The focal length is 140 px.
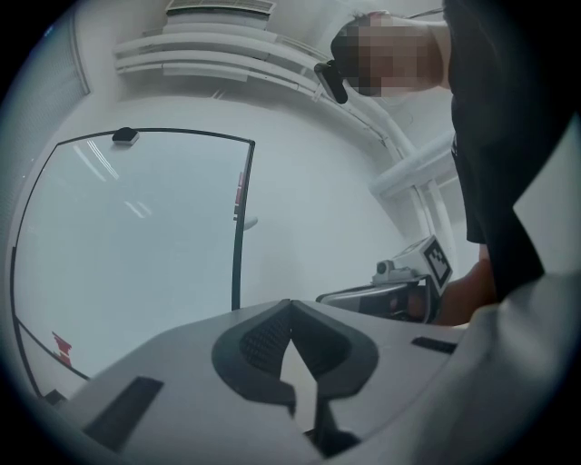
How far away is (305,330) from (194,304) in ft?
1.10

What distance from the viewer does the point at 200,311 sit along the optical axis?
0.28 m

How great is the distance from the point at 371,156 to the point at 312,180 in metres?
1.30

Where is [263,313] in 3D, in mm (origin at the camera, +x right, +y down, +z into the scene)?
(-17, 51, 77)

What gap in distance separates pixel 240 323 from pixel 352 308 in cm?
10.6

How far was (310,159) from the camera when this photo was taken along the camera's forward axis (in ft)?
3.47

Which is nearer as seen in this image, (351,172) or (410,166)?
(410,166)

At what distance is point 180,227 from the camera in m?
0.31

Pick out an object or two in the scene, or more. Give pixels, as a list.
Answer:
- black-framed whiteboard (136,254)

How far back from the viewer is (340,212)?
102.0 centimetres

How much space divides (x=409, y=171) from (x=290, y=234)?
1.18 meters

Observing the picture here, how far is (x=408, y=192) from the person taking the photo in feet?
3.92

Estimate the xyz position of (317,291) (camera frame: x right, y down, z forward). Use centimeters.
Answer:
(15.9, 35.1, 77.1)

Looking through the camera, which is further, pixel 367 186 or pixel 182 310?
pixel 367 186

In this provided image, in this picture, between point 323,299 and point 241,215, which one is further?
point 241,215

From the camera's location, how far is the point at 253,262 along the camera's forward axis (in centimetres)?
67.9

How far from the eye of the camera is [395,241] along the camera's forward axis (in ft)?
4.13

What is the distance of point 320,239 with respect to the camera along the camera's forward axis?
0.88 metres
